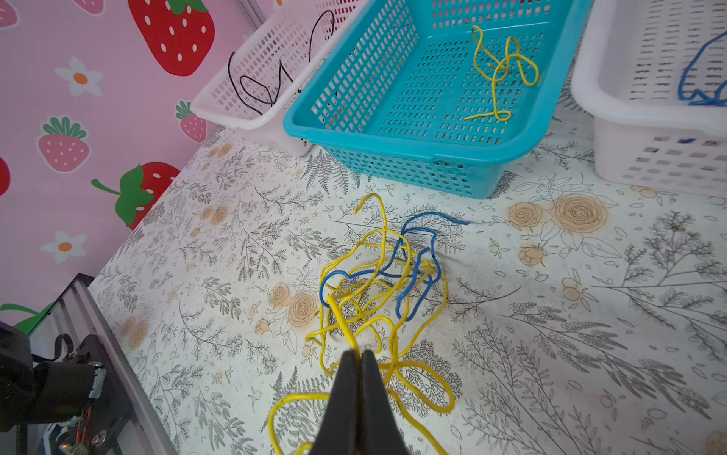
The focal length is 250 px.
Question: Is distance camera to the point at (394, 316) smaller than 60 centimeters? Answer yes or no.
Answer: Yes.

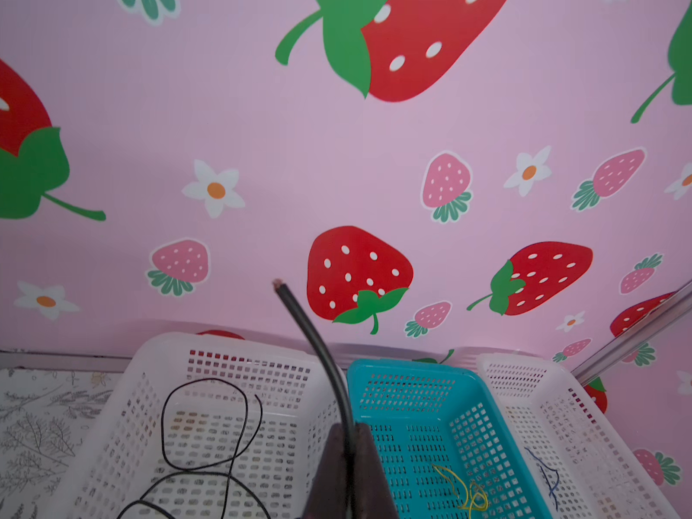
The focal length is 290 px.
Question: Is distance camera to the point at (440, 124) smaller than 70 centimeters? Answer yes or no.
Answer: Yes.

